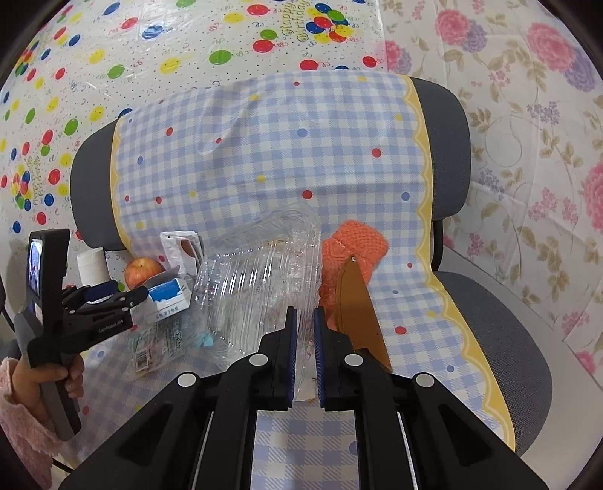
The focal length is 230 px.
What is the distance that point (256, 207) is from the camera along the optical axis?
35.3cm

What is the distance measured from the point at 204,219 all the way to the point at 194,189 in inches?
2.05

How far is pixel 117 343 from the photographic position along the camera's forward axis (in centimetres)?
25.4

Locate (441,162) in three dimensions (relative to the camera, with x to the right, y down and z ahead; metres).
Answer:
(0.232, -0.159, 0.317)

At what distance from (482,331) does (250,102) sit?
18.60 inches

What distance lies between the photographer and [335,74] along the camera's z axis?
30.1 centimetres

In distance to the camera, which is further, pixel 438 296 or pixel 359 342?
pixel 438 296

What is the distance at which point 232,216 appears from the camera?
0.35m

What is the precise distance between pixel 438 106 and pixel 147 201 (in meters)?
0.53

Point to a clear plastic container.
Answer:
[260,287]

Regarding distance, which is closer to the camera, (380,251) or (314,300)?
(314,300)

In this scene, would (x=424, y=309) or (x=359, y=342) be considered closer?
(x=359, y=342)

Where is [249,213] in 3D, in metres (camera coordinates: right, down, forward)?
(-0.086, -0.069, 0.355)

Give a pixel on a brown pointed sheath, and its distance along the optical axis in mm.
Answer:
(357, 313), 233 mm

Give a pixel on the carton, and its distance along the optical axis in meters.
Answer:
(168, 298), 0.240 meters

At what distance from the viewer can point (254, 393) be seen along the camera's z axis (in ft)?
0.20

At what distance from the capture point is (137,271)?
346mm

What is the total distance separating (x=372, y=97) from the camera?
30.2cm

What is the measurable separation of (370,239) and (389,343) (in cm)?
13.7

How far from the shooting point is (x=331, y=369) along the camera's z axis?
74 millimetres
